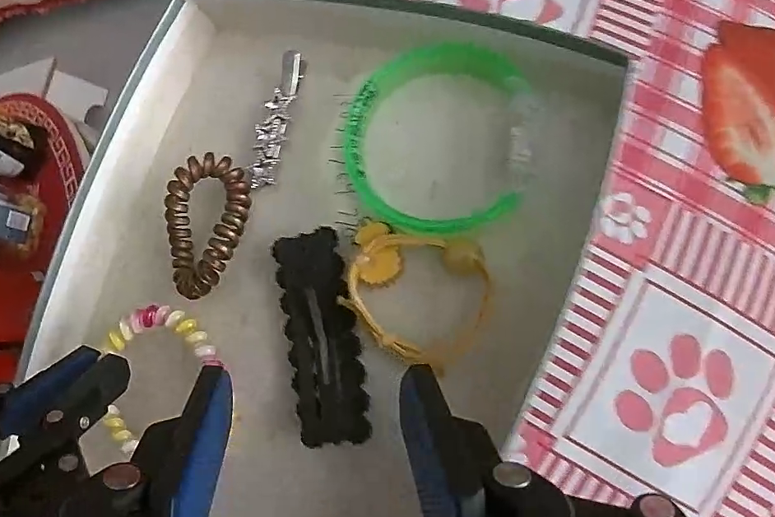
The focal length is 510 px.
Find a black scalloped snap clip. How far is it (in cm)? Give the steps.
Position in the image: (328, 376)
Edge pixels: (307, 234), (338, 443)
Apparent span = sqrt((338 - 307)^2 + (443 - 234)^2) = 211 px
True span ≈ 7.8 cm
Depth = focal length * true span / apparent span = 510 * 7.8 / 211 = 18.9 cm
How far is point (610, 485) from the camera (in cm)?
14.0
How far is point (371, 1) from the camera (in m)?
0.18
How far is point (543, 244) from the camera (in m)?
0.16
